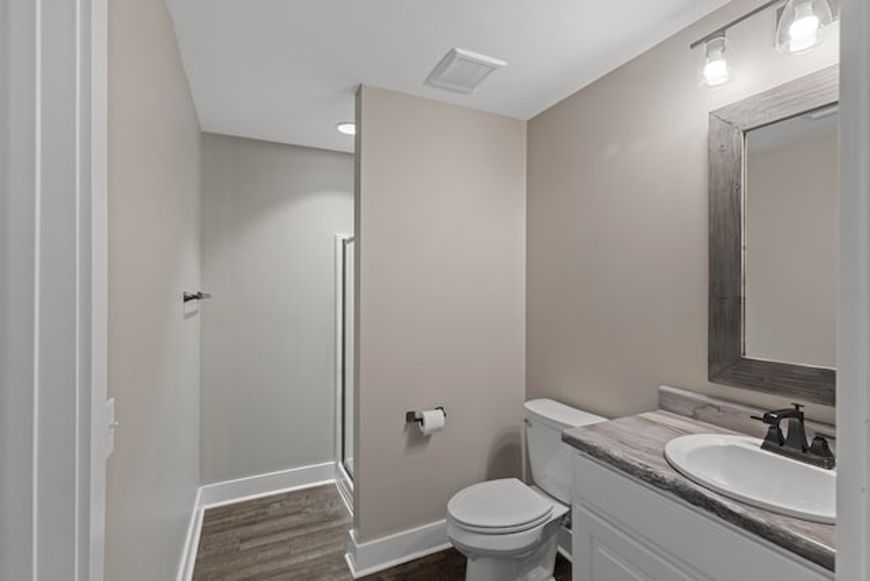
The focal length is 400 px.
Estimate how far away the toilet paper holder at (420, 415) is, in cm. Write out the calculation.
Edges: (405, 417), (445, 411)
Physical size ≈ 20.4 cm
Size in the image = √((445 - 405)² + (417 - 411)²) = 40 px
Depth = focal length · physical size / size in the image = 400 · 20.4 / 40 = 204.0 cm
